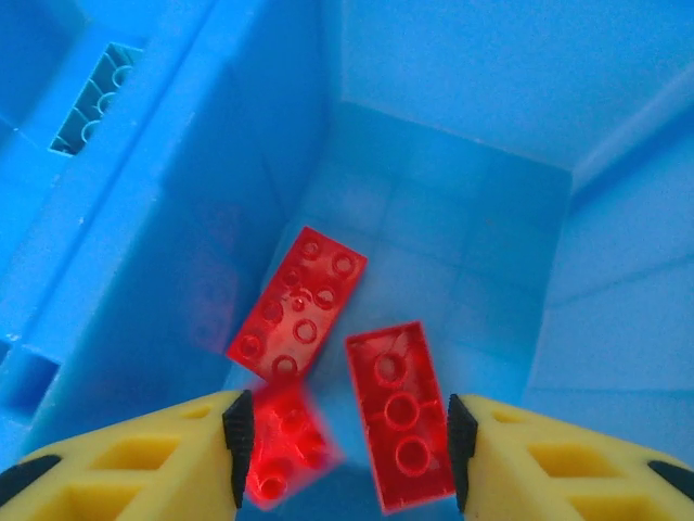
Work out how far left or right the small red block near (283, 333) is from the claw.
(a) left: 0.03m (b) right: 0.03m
a
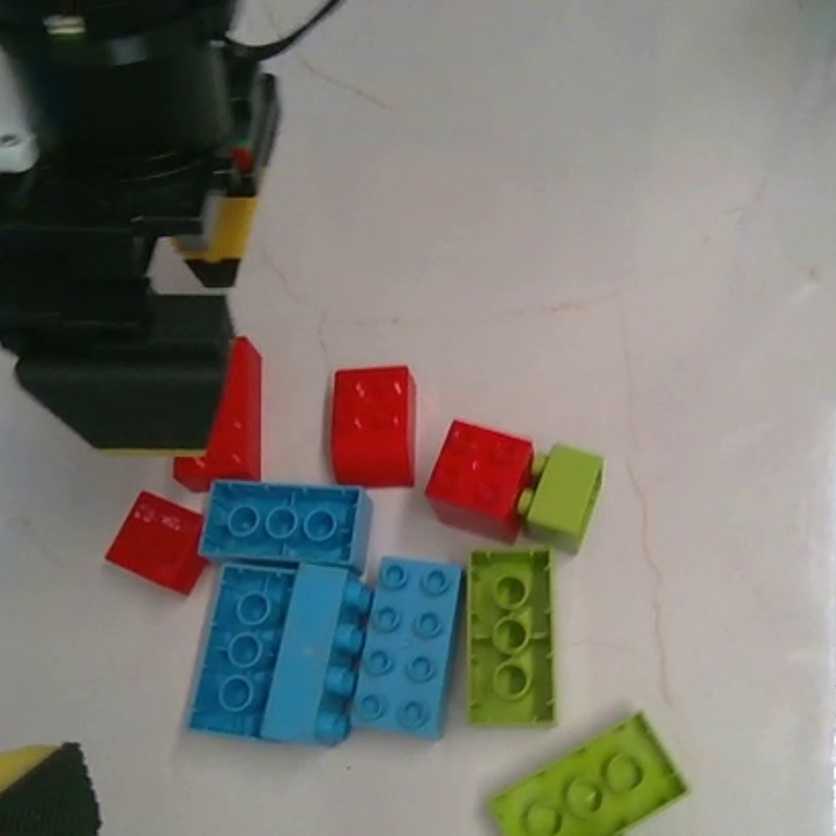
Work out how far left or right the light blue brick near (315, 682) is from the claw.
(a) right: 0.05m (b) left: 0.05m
b
